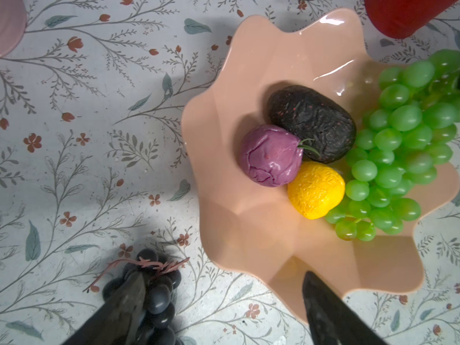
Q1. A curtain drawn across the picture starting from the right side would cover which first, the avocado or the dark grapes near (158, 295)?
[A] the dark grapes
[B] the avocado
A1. [B] the avocado

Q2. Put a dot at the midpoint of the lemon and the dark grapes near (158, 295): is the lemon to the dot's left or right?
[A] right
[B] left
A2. [A] right

